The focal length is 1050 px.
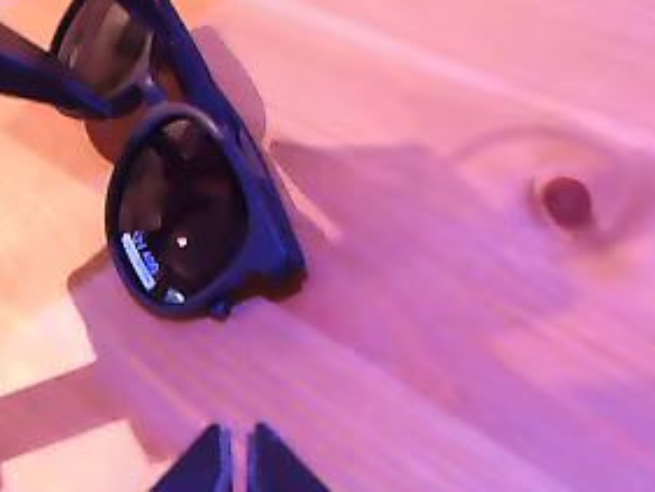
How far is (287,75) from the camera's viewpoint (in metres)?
0.333

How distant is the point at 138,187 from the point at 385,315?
8.1cm

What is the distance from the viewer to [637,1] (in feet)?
1.029

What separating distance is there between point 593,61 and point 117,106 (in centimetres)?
13.7

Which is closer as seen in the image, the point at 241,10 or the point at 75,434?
the point at 75,434

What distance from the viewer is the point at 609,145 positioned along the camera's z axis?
11.26 inches

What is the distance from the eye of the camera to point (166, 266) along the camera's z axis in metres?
0.286

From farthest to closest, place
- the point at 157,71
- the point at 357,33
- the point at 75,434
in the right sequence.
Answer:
the point at 357,33 → the point at 157,71 → the point at 75,434

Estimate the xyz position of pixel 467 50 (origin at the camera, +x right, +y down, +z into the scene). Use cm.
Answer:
(4.1, -5.8, 31.9)

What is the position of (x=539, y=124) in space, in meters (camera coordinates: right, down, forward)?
(0.058, -0.033, 0.296)

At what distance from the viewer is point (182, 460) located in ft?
0.381

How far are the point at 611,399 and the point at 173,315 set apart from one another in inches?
4.46

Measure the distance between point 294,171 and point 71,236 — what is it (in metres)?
0.072

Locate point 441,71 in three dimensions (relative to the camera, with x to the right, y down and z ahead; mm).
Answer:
(34, -52, 317)

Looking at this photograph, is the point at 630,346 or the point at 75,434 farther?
the point at 75,434

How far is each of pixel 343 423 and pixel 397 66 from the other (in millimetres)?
119

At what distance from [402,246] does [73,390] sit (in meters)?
0.097

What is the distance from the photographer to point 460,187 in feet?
0.952

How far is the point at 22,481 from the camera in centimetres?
26.9

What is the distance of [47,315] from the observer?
0.299m

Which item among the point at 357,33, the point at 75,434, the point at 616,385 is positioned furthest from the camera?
the point at 357,33

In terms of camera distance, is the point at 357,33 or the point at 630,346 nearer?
the point at 630,346

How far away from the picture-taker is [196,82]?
0.305 m
